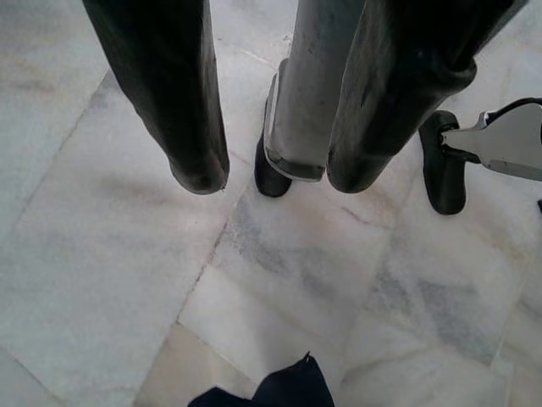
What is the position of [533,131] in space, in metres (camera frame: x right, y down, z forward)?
(0.294, -0.084, 0.371)

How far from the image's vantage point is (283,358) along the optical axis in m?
0.545

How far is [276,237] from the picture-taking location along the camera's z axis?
22.70 inches

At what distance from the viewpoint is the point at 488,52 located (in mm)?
635

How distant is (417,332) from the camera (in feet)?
1.885

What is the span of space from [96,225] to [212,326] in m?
0.257

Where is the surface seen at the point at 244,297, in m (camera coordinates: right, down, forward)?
(-0.044, 0.152, 0.561)

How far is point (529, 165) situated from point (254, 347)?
0.454 m

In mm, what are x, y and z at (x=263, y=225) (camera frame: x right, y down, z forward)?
(-12, 33, 577)

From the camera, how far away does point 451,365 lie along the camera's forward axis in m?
0.574

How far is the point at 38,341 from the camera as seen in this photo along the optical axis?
52.9cm

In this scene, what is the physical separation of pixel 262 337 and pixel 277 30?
53.5 centimetres

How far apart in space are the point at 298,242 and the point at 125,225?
0.293 metres

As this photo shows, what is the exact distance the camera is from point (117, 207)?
56.1 cm

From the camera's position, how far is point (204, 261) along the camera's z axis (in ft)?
1.849

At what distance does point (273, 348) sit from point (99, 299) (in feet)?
0.975

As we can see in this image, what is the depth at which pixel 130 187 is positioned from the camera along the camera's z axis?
0.565m

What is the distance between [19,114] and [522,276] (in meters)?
0.929
